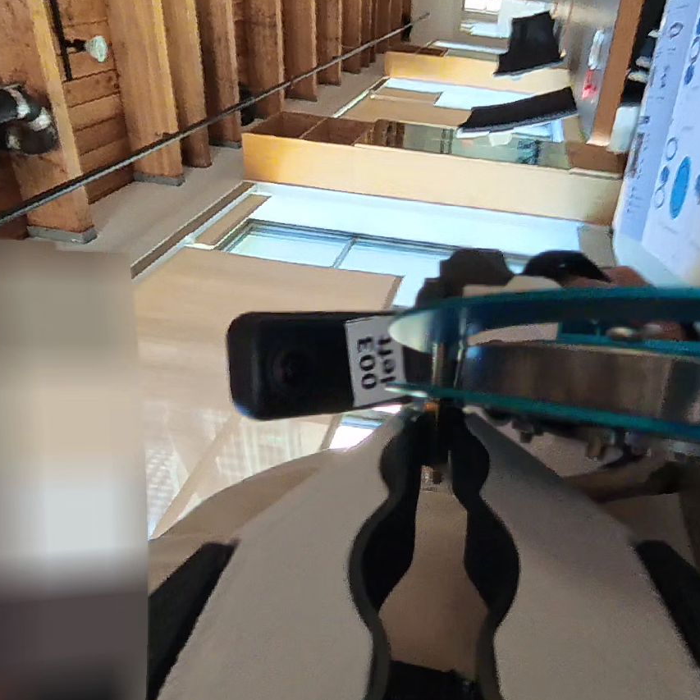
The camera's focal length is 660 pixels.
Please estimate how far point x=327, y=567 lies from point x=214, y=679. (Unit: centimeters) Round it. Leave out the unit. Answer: 2
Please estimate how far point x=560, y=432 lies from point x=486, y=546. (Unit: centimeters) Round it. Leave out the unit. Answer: 6
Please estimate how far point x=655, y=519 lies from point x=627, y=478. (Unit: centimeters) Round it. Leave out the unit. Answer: 3
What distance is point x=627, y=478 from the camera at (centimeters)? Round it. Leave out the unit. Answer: 35
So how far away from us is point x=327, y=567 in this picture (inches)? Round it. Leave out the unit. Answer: 3
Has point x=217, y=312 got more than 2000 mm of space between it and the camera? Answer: yep
